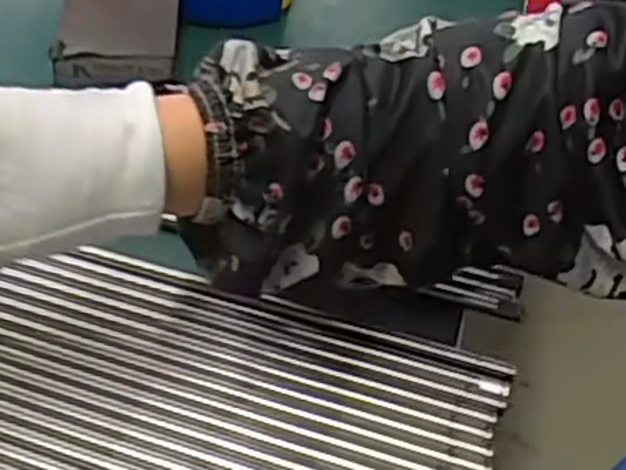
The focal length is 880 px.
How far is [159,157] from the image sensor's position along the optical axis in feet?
0.916

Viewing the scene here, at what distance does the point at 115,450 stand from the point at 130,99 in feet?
0.438

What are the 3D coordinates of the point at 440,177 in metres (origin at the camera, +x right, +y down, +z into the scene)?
(0.044, -0.020, 0.313)

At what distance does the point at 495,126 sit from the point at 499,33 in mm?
36

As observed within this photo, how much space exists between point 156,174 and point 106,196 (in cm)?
1.7

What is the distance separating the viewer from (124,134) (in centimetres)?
27.8

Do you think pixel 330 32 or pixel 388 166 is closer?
pixel 388 166

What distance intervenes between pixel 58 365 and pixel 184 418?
5.7 cm

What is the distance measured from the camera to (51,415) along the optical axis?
33.7cm

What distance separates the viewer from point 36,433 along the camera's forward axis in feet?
1.084

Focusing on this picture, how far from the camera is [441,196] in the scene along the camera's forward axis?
0.318 metres

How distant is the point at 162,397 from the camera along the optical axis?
0.349 m

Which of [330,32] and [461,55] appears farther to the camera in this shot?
[330,32]

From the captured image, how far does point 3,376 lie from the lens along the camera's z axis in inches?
13.61

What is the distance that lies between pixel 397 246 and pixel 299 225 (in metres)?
0.045

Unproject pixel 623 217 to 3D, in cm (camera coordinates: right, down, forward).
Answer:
(11.0, -0.6, 32.2)

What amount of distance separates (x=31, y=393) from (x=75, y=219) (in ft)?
0.338

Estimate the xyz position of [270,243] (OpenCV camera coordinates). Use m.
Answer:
(-0.015, 0.003, 0.301)

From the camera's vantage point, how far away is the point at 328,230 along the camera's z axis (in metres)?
0.313

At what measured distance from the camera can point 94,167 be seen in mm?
272
